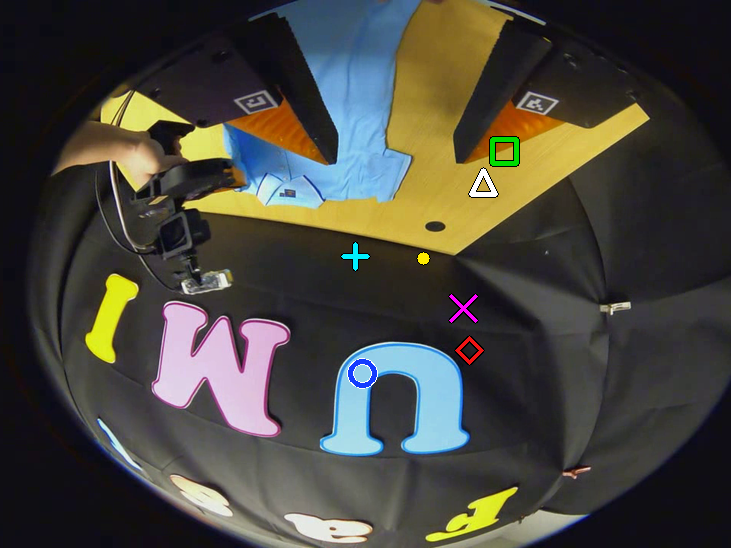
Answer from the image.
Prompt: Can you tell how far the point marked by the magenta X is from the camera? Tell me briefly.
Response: Its depth is about 58.6 centimeters.

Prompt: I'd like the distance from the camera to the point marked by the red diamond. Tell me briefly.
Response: It's 52.2 centimeters away.

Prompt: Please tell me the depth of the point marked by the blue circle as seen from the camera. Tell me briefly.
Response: Estimated at 46.8 centimeters.

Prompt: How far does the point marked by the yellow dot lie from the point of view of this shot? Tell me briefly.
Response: Around 67.3 centimeters.

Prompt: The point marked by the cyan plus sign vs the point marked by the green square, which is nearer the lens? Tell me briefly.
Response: The point marked by the green square sits closer.

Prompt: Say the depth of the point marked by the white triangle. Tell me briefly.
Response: About 39.1 centimeters from the camera.

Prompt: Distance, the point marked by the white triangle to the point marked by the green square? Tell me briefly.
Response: Close to 9.5 centimeters.

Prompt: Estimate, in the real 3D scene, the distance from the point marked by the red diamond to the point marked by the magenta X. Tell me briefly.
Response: Around 12.8 centimeters, point to point.

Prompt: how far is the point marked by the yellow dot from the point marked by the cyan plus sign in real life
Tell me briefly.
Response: Looks like 19.6 centimeters.

